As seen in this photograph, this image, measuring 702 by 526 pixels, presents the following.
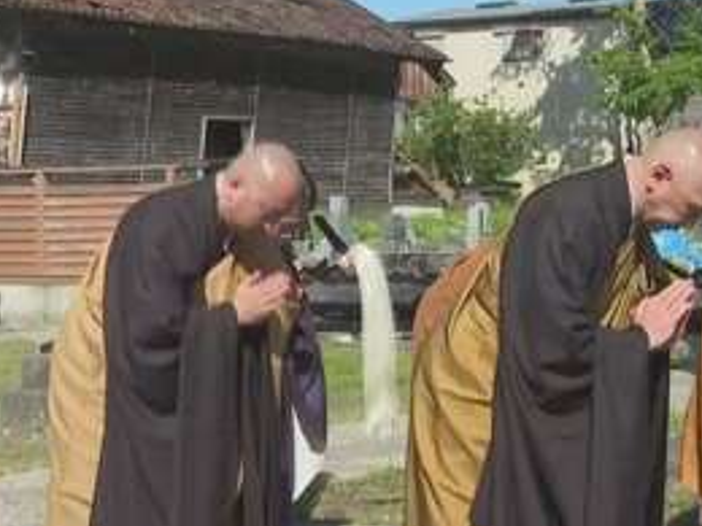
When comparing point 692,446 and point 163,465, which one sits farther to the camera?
point 692,446

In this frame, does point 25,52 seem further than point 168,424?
Yes

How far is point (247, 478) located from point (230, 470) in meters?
0.11

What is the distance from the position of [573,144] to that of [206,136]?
22554 millimetres

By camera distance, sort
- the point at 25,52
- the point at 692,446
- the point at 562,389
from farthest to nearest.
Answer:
the point at 25,52 > the point at 692,446 > the point at 562,389

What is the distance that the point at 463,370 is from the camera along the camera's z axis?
4.64 metres

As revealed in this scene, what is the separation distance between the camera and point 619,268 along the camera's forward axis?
4.67 metres

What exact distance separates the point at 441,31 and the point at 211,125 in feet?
80.8

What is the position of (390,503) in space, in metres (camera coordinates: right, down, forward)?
(0.20, 1.25, 8.67)

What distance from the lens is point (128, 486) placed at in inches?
200

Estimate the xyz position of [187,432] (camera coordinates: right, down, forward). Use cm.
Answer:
(-48, 51, 504)

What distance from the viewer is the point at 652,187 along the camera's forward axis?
4470mm

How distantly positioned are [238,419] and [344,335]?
12368 mm

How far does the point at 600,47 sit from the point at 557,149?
10.0 ft

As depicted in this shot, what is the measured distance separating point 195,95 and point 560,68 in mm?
23151

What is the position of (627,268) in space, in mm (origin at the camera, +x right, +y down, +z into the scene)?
(786, 14, 4709)

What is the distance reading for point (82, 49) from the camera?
22.4 m

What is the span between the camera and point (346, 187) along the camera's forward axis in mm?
26529

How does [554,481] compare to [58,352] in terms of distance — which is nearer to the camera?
[554,481]

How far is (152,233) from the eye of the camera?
5113mm

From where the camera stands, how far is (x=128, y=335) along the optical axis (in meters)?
5.07

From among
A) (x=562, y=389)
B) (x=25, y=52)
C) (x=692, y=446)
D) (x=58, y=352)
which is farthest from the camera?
(x=25, y=52)

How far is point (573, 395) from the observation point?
173 inches
